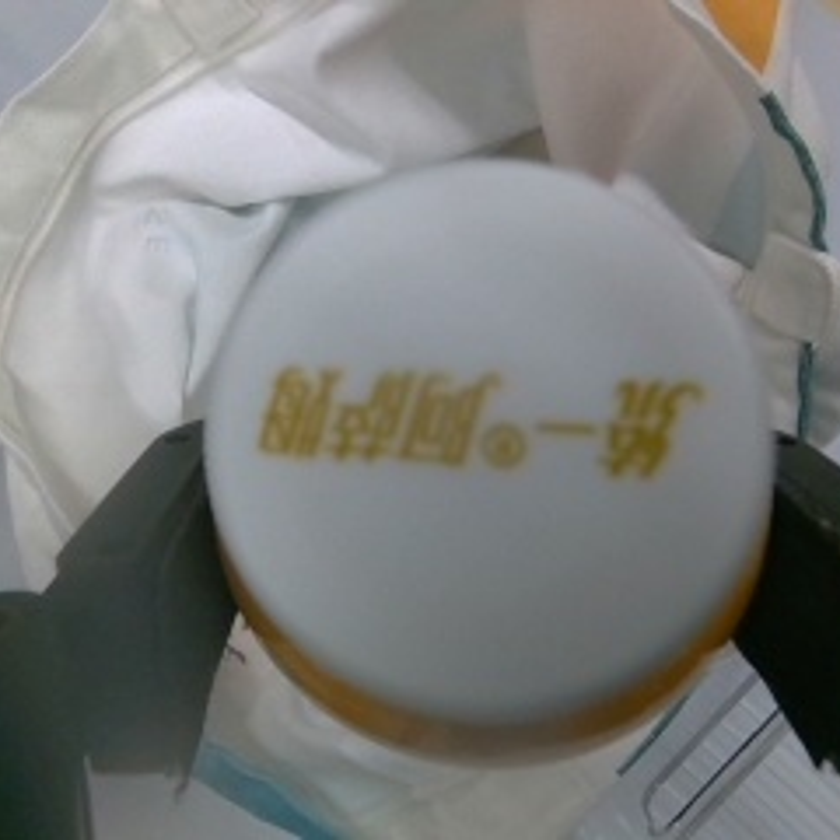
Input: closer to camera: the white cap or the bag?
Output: the white cap
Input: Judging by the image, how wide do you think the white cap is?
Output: 5.5 centimetres
